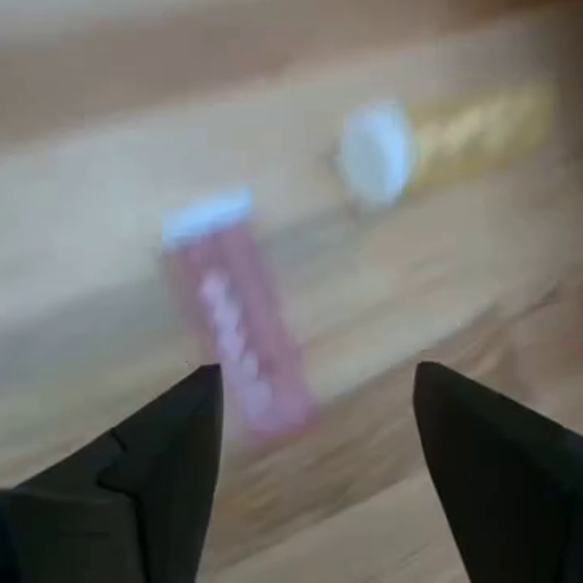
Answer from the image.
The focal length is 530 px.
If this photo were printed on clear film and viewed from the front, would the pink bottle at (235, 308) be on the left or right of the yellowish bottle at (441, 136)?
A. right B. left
B
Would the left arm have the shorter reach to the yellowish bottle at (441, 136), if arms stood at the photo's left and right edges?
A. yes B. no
B
